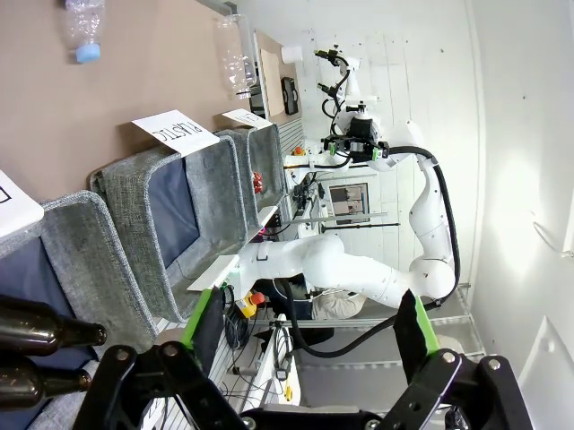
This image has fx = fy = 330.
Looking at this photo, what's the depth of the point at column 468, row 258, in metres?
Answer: 4.069 metres.
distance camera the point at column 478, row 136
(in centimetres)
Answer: Around 340.5 centimetres.
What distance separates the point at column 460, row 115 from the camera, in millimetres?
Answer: The camera is 3355 millimetres from the point at column 460, row 115.
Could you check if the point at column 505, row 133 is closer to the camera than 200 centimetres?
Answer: No
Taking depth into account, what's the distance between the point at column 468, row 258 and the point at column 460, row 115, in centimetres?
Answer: ~198.9 centimetres
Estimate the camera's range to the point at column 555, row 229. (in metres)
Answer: Somewhere near 2.321 metres.
